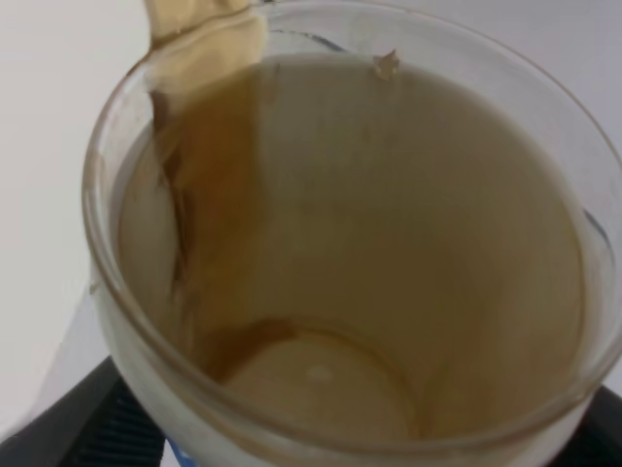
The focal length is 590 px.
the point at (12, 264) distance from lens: 30.1 centimetres
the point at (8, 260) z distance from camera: 29.8 centimetres
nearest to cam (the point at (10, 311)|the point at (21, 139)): the point at (21, 139)
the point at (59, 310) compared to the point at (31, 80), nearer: the point at (31, 80)
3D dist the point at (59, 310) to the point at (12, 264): 6.6 centimetres
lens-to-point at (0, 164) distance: 25.5 centimetres
